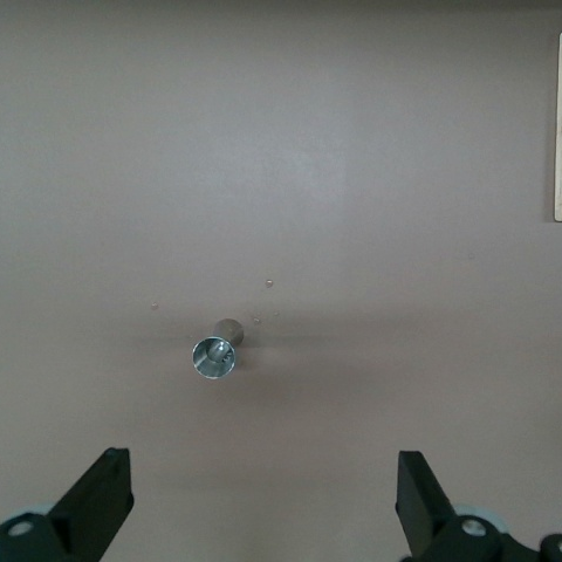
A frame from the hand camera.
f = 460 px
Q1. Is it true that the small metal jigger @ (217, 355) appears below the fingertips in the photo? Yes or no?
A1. no

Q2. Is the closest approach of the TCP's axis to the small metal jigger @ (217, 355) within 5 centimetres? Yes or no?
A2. no

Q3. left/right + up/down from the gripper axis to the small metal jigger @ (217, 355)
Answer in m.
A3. left by 0.079 metres, then down by 0.047 metres

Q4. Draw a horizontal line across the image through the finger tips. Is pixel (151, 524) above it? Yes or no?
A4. no

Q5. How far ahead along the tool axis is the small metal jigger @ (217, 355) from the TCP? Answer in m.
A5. around 0.350 metres

